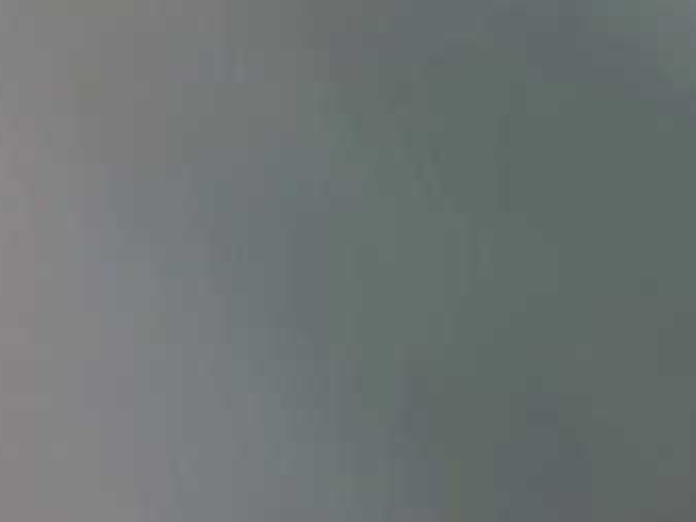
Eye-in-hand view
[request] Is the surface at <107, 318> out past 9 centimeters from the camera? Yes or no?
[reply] Yes
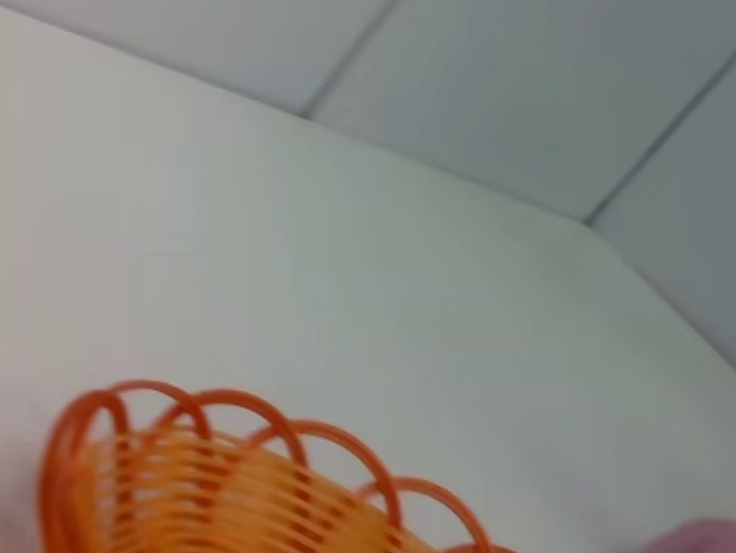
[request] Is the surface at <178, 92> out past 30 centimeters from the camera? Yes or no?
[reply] Yes
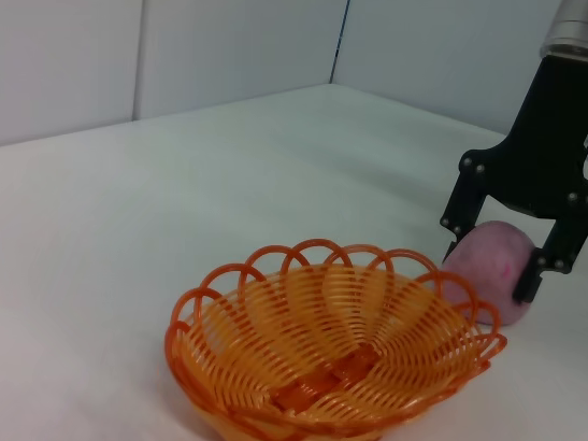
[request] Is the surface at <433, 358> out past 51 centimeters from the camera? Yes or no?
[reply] No
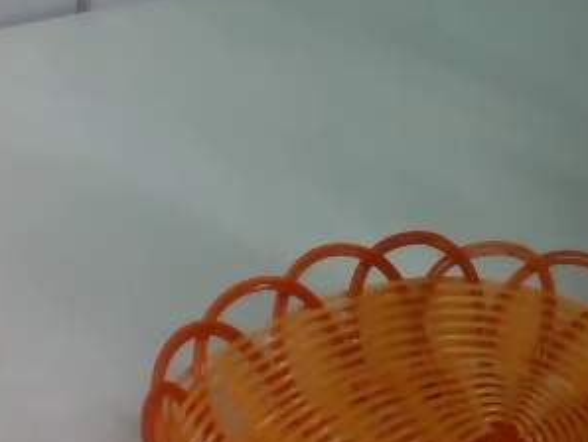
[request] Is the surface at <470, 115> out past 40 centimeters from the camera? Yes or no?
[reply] Yes
